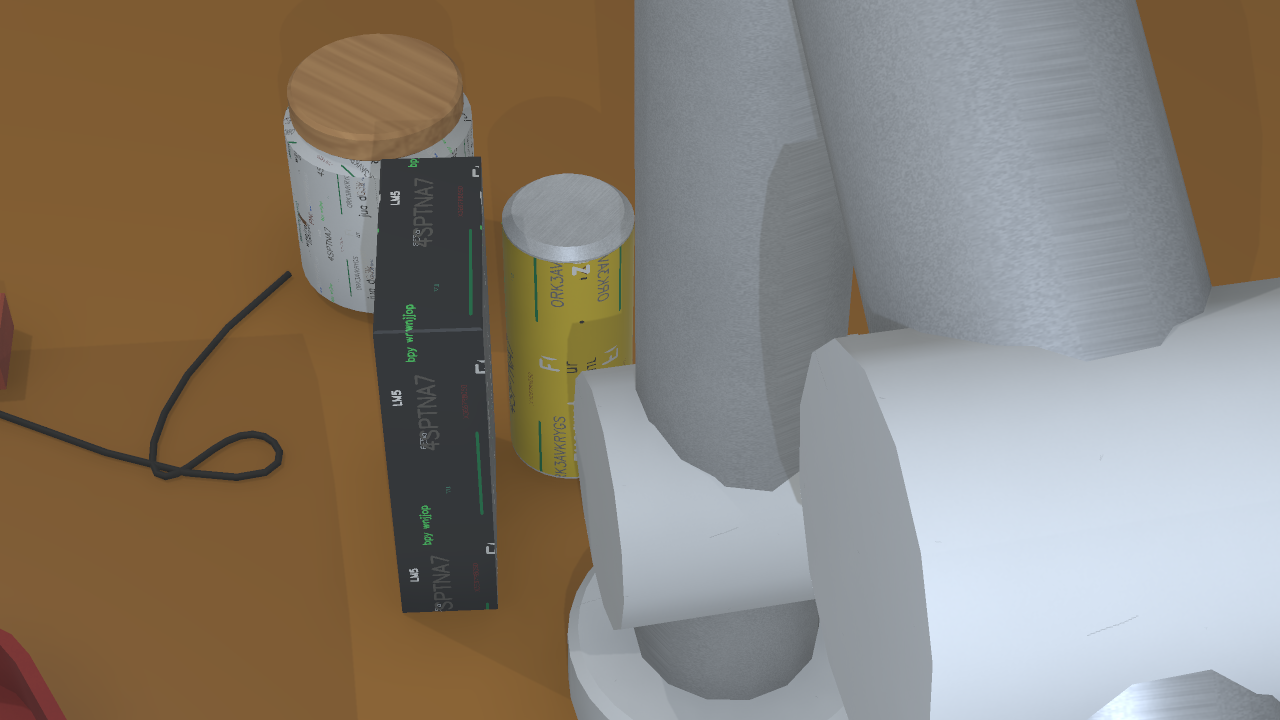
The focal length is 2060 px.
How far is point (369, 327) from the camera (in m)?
0.962
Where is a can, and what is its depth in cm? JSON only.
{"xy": [563, 306], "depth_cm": 81.9}
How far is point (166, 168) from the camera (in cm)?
104.3
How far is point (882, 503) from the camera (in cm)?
39.8
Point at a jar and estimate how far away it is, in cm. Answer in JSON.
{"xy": [348, 140], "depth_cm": 89.4}
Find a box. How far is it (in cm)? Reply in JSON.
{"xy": [437, 381], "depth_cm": 74.9}
